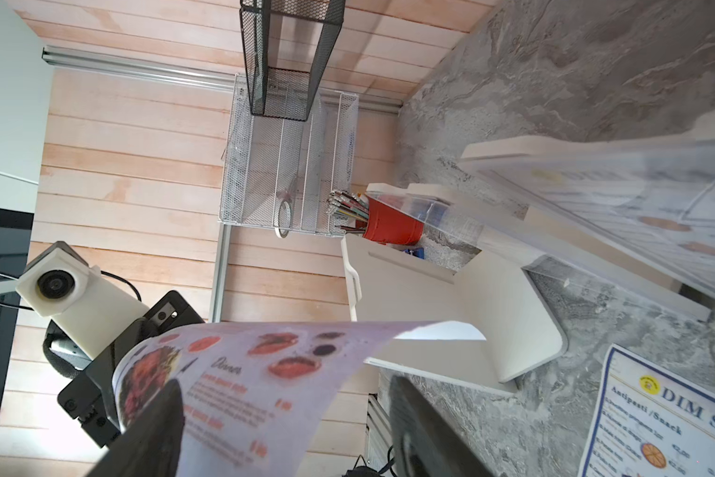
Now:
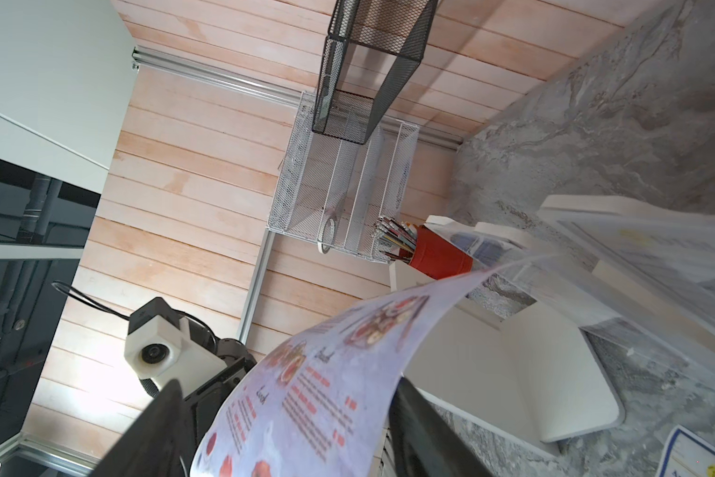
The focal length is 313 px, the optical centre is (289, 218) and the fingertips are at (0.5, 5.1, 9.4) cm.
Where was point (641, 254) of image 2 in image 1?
[557, 191]
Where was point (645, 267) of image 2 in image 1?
[563, 204]
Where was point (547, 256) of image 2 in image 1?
[474, 208]
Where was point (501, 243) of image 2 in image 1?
[430, 202]
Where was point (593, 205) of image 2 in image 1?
[506, 149]
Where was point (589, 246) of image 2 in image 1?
[510, 191]
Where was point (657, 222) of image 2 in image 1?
[564, 157]
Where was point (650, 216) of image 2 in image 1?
[558, 152]
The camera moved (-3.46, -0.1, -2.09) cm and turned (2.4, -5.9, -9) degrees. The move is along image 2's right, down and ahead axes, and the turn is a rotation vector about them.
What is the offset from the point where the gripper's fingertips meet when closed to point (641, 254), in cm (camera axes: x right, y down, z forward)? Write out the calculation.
In image 1: (557, 191)
Lens distortion: small
With the camera's turn undone = (557, 191) rotated by (-2.4, 5.9, 9) degrees = (618, 251)
Shift in x = 618 - 641 = -23 px
Pixels from centre = 618 - 289 = 329 px
Depth = (focal length * move right - pixels from centre * move ahead) / shift = (313 * (-3.46) - 329 * (-2.09)) / (-23) = (-1082.98 - (-687.61)) / (-23) = -395.37 / (-23) = 17.2 cm
Right of the camera ≈ 19.4 cm
Down from the camera ≈ 1.8 cm
Offset = (right, down, depth) - fingertips = (19.4, 1.8, 17.2) - (0.5, 5.1, 9.4) = (18.9, -3.3, 7.8) cm
Between the fingers? no
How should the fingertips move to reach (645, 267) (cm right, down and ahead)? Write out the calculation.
In image 1: (563, 204)
Lens distortion: small
With the camera's turn undone = (563, 204) rotated by (-2.4, 5.9, 9) degrees = (624, 267)
Shift in x = 624 - 645 = -21 px
Pixels from centre = 624 - 289 = 335 px
Depth = (focal length * move right - pixels from centre * move ahead) / shift = (313 * (-3.46) - 335 * (-2.09)) / (-21) = (-1082.98 - (-700.15)) / (-21) = -382.83 / (-21) = 18.2 cm
Right of the camera ≈ 20.8 cm
Down from the camera ≈ 2.7 cm
Offset = (right, down, depth) - fingertips = (20.8, 2.7, 18.2) - (0.5, 5.1, 9.4) = (20.3, -2.4, 8.8) cm
Between the fingers? no
